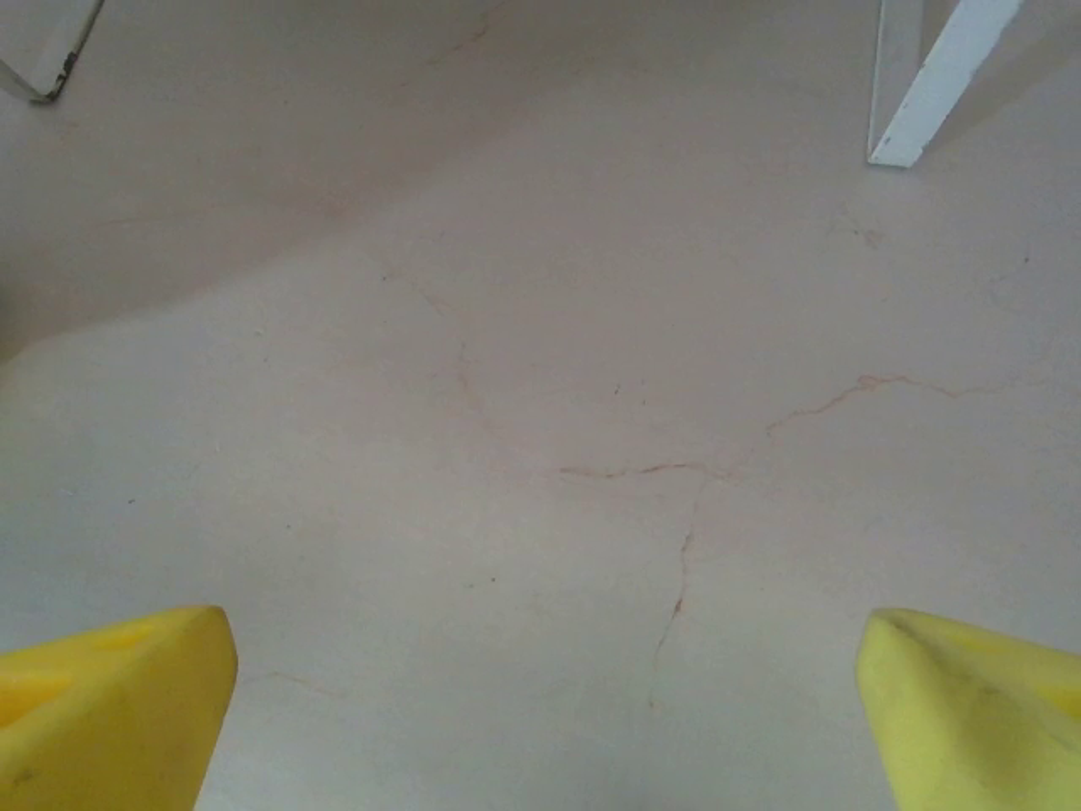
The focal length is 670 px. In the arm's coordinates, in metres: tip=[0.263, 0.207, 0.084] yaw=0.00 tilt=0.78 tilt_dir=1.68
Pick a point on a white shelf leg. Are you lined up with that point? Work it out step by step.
White shelf leg: at (914, 97)
Spot straight below the gripper: (575, 631)
Error right in the image ≈ 0.086 m
Error up in the image ≈ 0.124 m
Image right, in the arm's axes = (cos(yaw), sin(yaw)) = (cos(0.00), sin(0.00)) = (1.000, 0.000)
Image up, in the arm's axes = (-sin(yaw), cos(yaw)) = (0.000, 1.000)
Move = error right * image right + error up * image up = 0.086 * (1.000, 0.000) + 0.124 * (0.000, 1.000) = (0.086, 0.124) m
New position = tip + move = (0.263, 0.207) + (0.086, 0.124) = (0.349, 0.331) m
Distance to move = sqrt(0.086^2 + 0.124^2) = 0.151 m
Lined up (within 0.02 m)? 0.151 >= 0.02, so no
